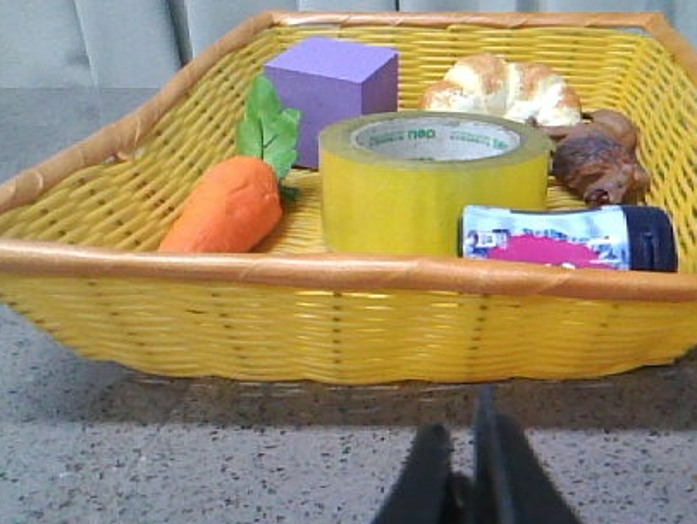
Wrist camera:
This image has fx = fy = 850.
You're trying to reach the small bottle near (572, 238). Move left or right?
right
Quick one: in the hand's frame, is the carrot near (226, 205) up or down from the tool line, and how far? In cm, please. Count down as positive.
4.2
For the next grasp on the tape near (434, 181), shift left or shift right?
left
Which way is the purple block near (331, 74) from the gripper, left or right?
left
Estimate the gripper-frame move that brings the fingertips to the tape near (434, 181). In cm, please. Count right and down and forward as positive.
[-1.3, 2.6, 24.6]
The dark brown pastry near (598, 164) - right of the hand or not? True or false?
true
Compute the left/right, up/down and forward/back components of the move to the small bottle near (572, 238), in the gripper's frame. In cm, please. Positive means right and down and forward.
[3.8, 3.1, 19.0]
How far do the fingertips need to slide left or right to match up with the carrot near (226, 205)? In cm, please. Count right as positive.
-10.7
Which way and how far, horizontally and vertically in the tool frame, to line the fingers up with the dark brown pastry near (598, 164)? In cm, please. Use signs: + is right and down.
[7.0, 4.0]
